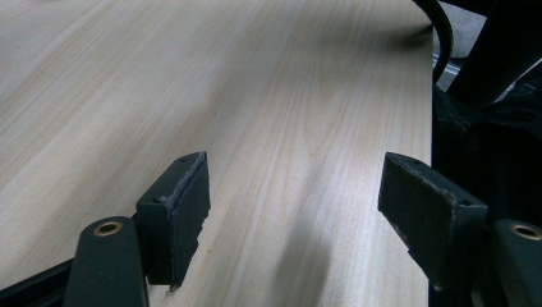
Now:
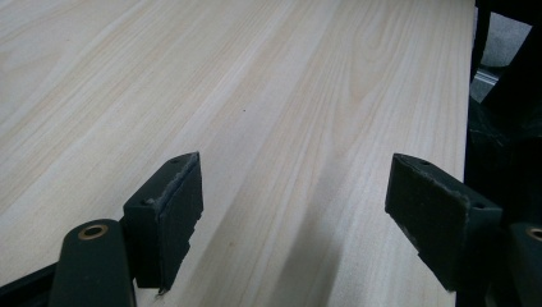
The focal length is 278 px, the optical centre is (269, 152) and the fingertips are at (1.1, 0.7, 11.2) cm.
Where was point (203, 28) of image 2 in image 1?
[168, 30]
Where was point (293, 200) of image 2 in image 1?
[269, 201]
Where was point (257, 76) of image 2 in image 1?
[226, 78]
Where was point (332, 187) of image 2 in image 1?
[307, 186]
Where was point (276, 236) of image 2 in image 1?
[254, 239]
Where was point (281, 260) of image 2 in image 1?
[259, 263]
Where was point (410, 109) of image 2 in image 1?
[379, 104]
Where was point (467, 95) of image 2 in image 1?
[430, 88]
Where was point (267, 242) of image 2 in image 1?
[245, 246]
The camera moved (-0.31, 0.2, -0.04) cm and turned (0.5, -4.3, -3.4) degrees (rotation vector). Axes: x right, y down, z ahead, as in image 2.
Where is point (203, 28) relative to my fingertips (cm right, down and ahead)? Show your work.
Same point in image 1: (168, 30)
Lens distortion: small
Corrected for the turn = (168, 30) rotated by (-0.5, 4.3, 3.4) degrees = (198, 31)
Disparity in x = 198 - 203 = -5 px, too small to triangulate
Estimated depth ≈ 18.2 cm
Right of the camera = (x - centre x) * depth / focal length = (203 - 269) * 18.2 / 278 = -4.3 cm
Down from the camera = (y - centre y) * depth / focal length = (28 - 152) * 18.2 / 278 = -8.1 cm
Offset = (right, down, depth) - fingertips = (-4.3, -8.1, 18.2) - (1.1, 0.7, 11.2) = (-5.4, -8.8, 7.0) cm
Between the fingers? no
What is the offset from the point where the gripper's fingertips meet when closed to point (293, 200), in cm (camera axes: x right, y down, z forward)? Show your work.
Same point in image 1: (269, 201)
Lens distortion: small
Corrected for the turn = (269, 201) rotated by (-0.5, 4.3, 3.4) degrees = (287, 204)
Disparity in x = 287 - 293 = -6 px, too small to triangulate
Estimated depth ≈ 13.2 cm
Right of the camera = (x - centre x) * depth / focal length = (293 - 269) * 13.2 / 278 = 1.1 cm
Down from the camera = (y - centre y) * depth / focal length = (200 - 152) * 13.2 / 278 = 2.3 cm
Offset = (right, down, depth) - fingertips = (1.1, 2.3, 13.2) - (1.1, 0.7, 11.2) = (0.0, 1.6, 2.0) cm
Between the fingers? no
